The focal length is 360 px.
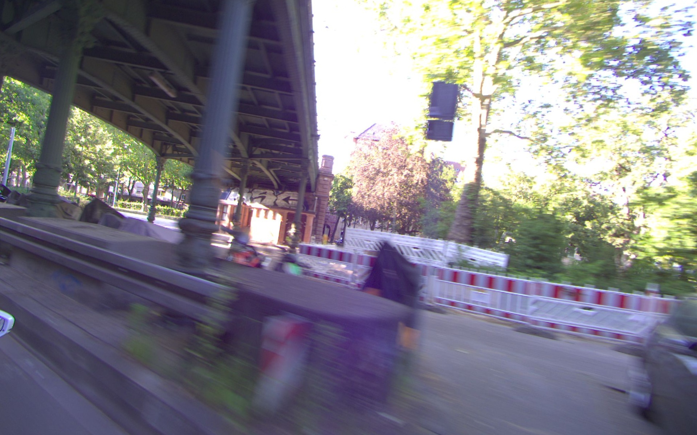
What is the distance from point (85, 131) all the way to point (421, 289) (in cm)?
3247

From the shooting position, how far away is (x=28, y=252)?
14.8 ft

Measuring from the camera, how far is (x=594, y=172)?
123 feet

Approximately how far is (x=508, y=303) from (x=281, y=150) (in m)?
14.2

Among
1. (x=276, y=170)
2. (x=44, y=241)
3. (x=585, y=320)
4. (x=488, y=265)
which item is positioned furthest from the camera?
(x=276, y=170)

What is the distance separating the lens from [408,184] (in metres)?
36.2

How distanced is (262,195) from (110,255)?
3046cm

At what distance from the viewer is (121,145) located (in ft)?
191

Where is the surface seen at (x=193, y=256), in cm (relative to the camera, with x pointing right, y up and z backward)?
(-154, -27, -353)

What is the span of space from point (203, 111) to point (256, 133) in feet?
46.5

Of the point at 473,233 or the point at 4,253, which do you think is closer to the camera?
the point at 4,253

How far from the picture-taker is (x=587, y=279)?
10018 millimetres

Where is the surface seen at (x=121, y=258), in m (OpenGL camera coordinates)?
(-2.45, -0.32, -3.83)

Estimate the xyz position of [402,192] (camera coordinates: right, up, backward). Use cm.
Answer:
(564, 360, -3828)

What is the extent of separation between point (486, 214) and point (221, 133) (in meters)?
13.3

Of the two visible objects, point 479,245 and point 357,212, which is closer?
point 479,245

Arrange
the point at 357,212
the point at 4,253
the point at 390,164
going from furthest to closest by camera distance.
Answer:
the point at 357,212 > the point at 390,164 > the point at 4,253

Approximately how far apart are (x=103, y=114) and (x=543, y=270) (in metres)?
20.3

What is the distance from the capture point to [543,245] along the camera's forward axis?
1189 centimetres

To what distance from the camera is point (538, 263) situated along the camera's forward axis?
38.7 feet

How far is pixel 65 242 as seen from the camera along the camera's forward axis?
4.02m

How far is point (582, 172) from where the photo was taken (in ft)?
143

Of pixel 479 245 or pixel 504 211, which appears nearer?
pixel 479 245
